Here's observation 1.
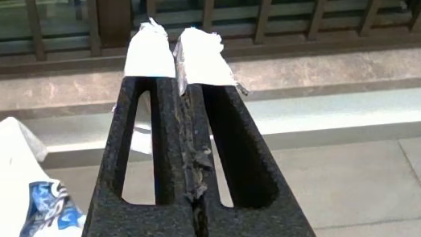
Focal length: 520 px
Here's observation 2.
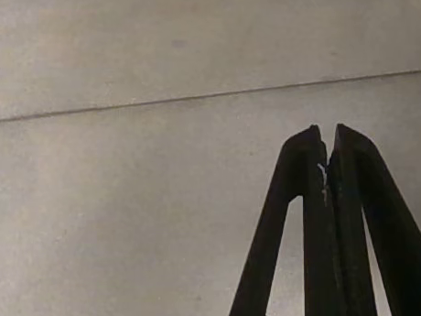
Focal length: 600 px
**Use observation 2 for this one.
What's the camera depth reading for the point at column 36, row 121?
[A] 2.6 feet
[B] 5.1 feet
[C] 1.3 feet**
A

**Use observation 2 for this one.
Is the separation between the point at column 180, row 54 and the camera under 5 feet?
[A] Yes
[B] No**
A

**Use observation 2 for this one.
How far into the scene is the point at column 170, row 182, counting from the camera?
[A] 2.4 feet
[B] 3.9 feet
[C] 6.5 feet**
A

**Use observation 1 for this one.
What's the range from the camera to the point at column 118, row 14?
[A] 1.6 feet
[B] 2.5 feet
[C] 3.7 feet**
C

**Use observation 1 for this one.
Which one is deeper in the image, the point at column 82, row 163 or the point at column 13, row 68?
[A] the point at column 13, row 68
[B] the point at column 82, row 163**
B

